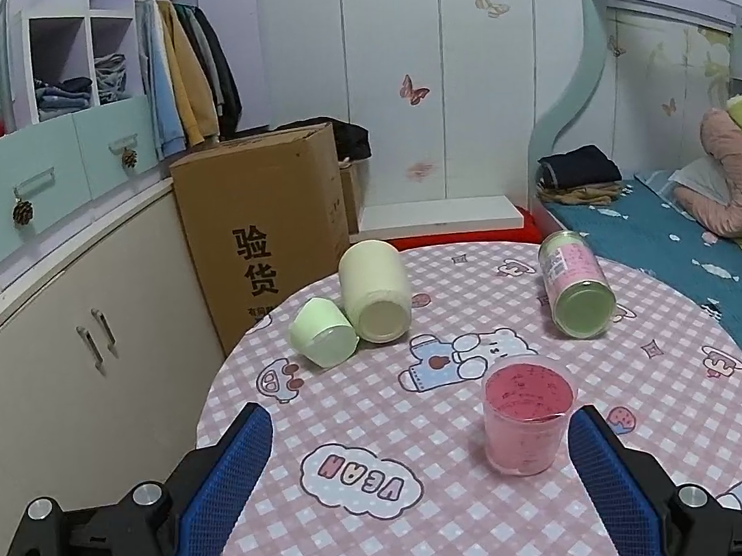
### Could a parallel gripper set to 3.6cm close around the light green cup seen at (322,334)?
No

### Tell me which of the cardboard box seen at (261,202) and the light green cup seen at (322,334) is more distant from the lens.
It would be the cardboard box.

### Q: distance between the light green cup seen at (322,334) and the cardboard box seen at (261,202)?
About 81.9cm apart.

